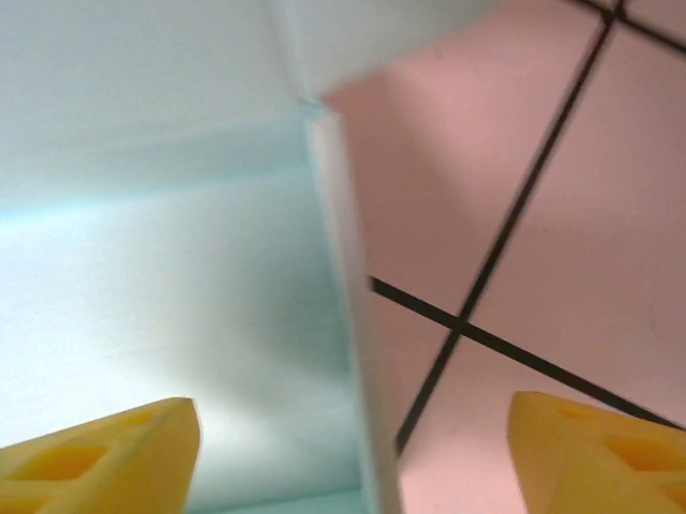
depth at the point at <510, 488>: 13 centimetres
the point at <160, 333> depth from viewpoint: 13 centimetres
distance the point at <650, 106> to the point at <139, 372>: 17 centimetres
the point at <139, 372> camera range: 13 centimetres
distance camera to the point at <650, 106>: 12 centimetres
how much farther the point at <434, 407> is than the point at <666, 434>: 6 centimetres
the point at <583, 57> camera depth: 12 centimetres
